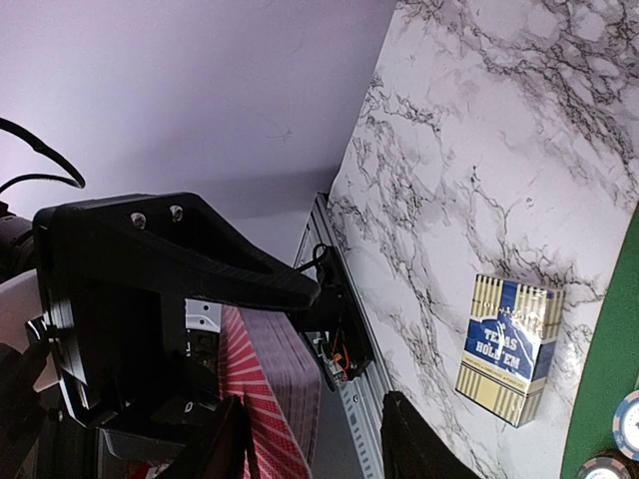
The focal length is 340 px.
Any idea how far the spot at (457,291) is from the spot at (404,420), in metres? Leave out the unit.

0.213

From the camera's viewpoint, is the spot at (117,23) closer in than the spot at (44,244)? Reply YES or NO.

NO

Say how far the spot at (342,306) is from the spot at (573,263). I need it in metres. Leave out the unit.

0.316

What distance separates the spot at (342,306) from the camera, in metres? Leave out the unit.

0.449

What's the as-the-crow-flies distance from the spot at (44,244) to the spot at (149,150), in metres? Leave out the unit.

0.444

